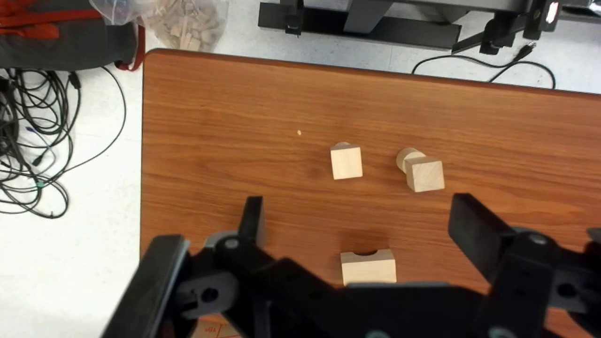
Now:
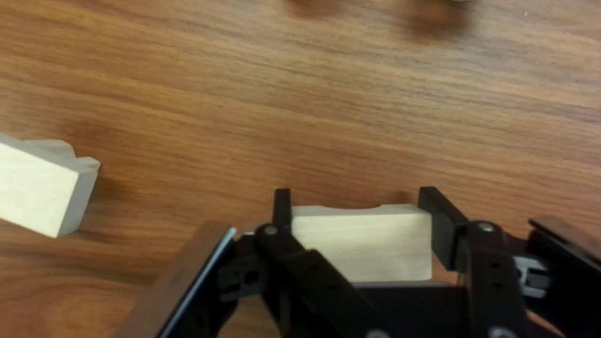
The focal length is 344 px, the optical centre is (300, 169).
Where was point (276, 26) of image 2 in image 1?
[332, 187]
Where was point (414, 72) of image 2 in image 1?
[393, 202]
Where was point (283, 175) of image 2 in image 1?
[339, 246]
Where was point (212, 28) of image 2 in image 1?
[305, 190]
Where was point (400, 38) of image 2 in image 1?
[386, 189]
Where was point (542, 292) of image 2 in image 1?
on the gripper
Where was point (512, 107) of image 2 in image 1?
[437, 213]
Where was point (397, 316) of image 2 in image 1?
on the gripper
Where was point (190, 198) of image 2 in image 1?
[300, 257]
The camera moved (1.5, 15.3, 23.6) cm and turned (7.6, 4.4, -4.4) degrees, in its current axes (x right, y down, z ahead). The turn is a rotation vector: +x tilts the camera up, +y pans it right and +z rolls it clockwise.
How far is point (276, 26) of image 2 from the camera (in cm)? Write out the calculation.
Match in image 1: (332, 187)
Lens distortion: small
With the camera's turn undone = (332, 187) rotated by (-7.6, -4.4, 4.4) degrees = (303, 235)
Shift in y = 235 - 26 = 209 px
Pixels from centre = 235 - 169 = 66 px
Depth = (focal length * move down - pixels from centre * move ahead) / shift = (344 * 15.3 - 66 * 23.6) / 209 = (5263.2 - 1557.6) / 209 = 3705.6 / 209 = 17.7 cm
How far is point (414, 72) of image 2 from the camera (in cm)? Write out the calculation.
Match in image 1: (393, 202)
Lens distortion: small
With the camera's turn undone = (393, 202) rotated by (-7.6, -4.4, 4.4) degrees = (362, 254)
Shift in y = 254 - 72 = 182 px
Pixels from centre = 254 - 169 = 85 px
Depth = (focal length * move down - pixels from centre * move ahead) / shift = (344 * 15.3 - 85 * 23.6) / 182 = (5263.2 - 2006) / 182 = 3257.2 / 182 = 17.9 cm
